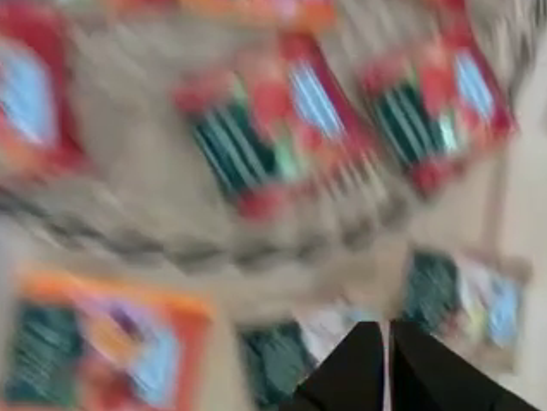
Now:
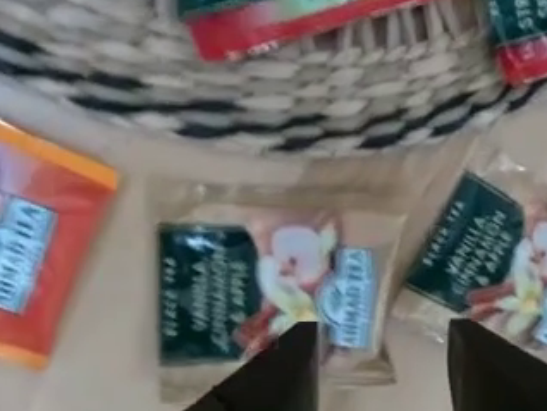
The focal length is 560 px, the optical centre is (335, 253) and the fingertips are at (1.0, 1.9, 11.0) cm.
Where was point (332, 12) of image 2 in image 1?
[312, 178]
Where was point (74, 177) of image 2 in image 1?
[186, 315]
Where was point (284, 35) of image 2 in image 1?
[289, 197]
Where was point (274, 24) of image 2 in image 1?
[282, 193]
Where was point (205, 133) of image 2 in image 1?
[255, 265]
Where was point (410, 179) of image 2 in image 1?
[381, 260]
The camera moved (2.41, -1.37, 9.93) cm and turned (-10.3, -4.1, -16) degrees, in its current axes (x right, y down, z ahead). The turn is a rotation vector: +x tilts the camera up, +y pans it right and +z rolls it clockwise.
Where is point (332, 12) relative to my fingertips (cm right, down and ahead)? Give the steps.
Same point in image 1: (312, 178)
Lens distortion: small
Without the rotation = (312, 178) rotated by (10.3, 4.1, 16) degrees = (388, 75)
Shift in y = 75 − 12 = 63 px
Pixels from centre = 75 − 253 = -178 px
Depth = (focal length × move down − pixels from centre × move ahead) / shift = (560 × (-1.37) − (-178) × 9.93) / 63 = (-767.2 − (-1767.54)) / 63 = 1000.34 / 63 = 15.9 cm
Right of the camera = (x − centre x) × depth / focal length = (332 − 335) × 15.9 / 560 = -0.1 cm
Down from the camera = (y − centre y) × depth / focal length = (12 − 253) × 15.9 / 560 = -6.8 cm
From the fingertips = (right, down, depth) − fingertips = (-0.1, -6.8, 15.9) − (1.0, 1.9, 11.0) = (-1.1, -8.7, 4.9) cm
Is that point where the fingertips would close? no
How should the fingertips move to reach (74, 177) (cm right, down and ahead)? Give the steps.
Same point in image 1: (186, 315)
Lens distortion: small
Without the rotation = (186, 315) rotated by (10.3, 4.1, 16) degrees = (230, 178)
Shift in x = 230 − 74 = 156 px
Pixels from centre = 230 − 335 = -105 px
Depth = (focal length × move right − pixels from centre × move ahead) / shift = (560 × 2.41 − (-105) × 9.93) / 156 = (1349.6 − (-1042.65)) / 156 = 2392.25 / 156 = 15.3 cm
Right of the camera = (x − centre x) × depth / focal length = (74 − 335) × 15.3 / 560 = -7.1 cm
Down from the camera = (y − centre y) × depth / focal length = (177 − 253) × 15.3 / 560 = -2.1 cm
From the fingertips = (right, down, depth) − fingertips = (-7.1, -2.1, 15.3) − (1.0, 1.9, 11.0) = (-8.1, -4.0, 4.3) cm
Is that point where the fingertips would close? no
